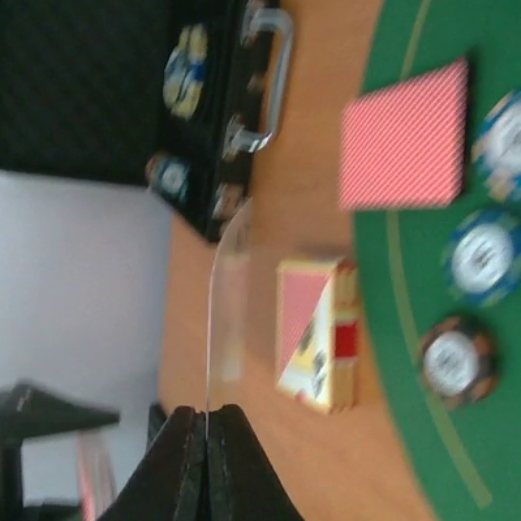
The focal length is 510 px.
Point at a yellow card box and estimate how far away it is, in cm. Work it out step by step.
Position in the image: (317, 349)
Endpoints: (317, 259), (317, 409)
Size in pixels = 409 - 259 = 150 px
Actual size ≈ 9.6 cm
Distance from the camera = focal length × actual size / size in pixels = 510 × 9.6 / 150 = 32.6 cm
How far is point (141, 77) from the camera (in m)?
0.609
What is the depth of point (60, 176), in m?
0.631
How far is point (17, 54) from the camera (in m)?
0.577
